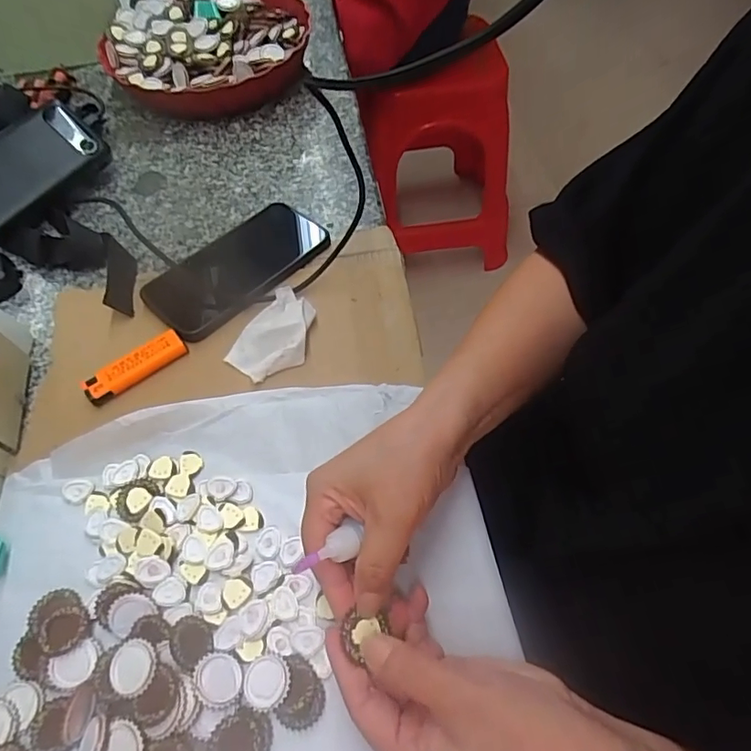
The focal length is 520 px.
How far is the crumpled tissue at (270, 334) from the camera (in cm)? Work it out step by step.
Edge pixels: (307, 299), (249, 378)
True span ≈ 7.6 cm
Apparent span = √((307 − 249)² + (378 − 299)²) = 98 px
Depth = focal length × true span ÷ apparent span = 520 × 7.6 ÷ 98 = 40.3 cm
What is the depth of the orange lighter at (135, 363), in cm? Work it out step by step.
Edge pixels: (86, 396), (182, 340)
True span ≈ 8.6 cm
Apparent span = √((182 − 86)² + (396 − 340)²) = 111 px
Depth = focal length × true span ÷ apparent span = 520 × 8.6 ÷ 111 = 40.3 cm
